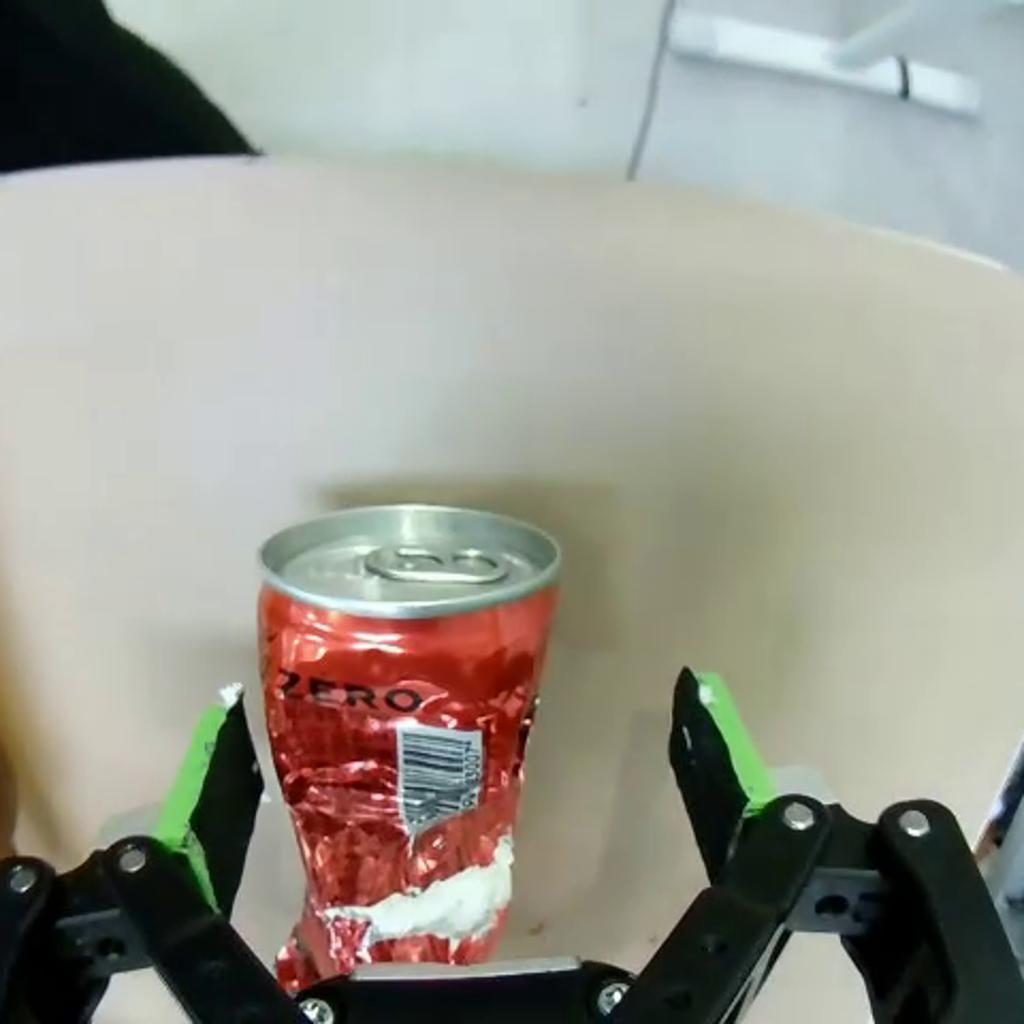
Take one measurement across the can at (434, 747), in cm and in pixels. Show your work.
True size ~ 4.3 cm
Edges: (272, 747), (525, 747)
Apparent size = 525 - 272 = 253 px
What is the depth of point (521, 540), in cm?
13.3
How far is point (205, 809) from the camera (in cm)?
11.4
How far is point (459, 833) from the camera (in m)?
0.13
